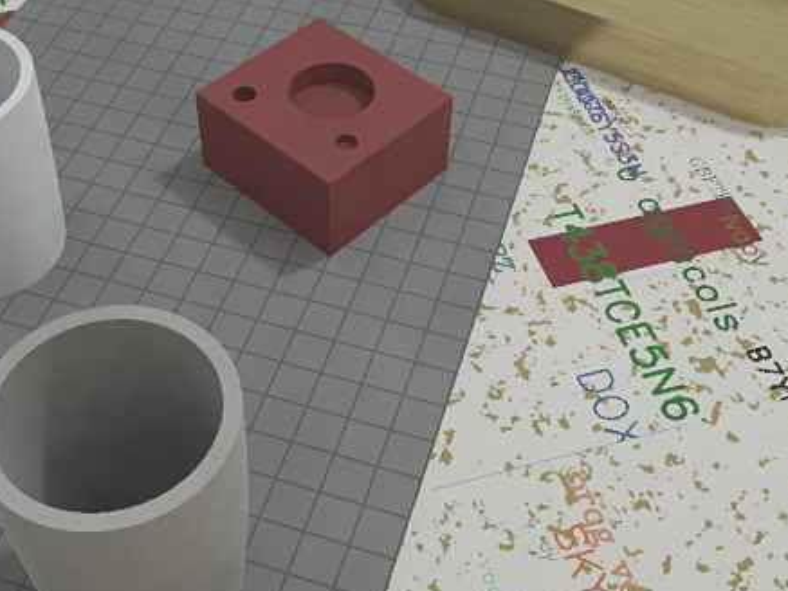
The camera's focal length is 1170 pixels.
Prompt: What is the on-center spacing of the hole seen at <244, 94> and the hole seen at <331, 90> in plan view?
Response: about 3.2 cm

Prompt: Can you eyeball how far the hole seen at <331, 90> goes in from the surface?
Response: about 1.0 cm

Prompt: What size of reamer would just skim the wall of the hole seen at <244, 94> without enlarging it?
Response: about 0.9 cm

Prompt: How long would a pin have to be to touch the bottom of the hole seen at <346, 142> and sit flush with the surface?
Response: about 0.3 cm

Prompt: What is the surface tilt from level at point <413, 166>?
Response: about 90°

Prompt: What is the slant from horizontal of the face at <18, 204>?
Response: about 88°

